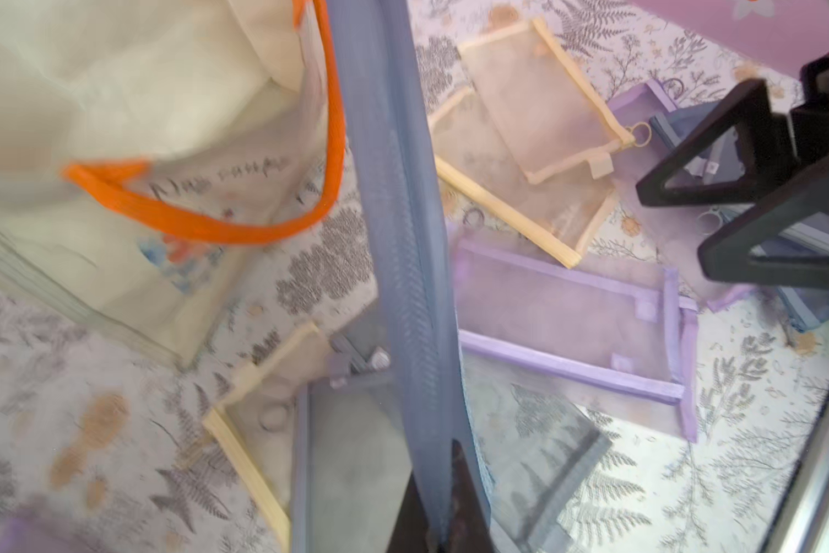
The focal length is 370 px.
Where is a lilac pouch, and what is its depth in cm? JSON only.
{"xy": [587, 333], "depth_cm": 33.9}
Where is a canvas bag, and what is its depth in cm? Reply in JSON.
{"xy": [132, 69], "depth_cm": 31.4}
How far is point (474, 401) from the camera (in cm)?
32.4
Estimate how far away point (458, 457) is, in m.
0.082
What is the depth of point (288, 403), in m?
0.334
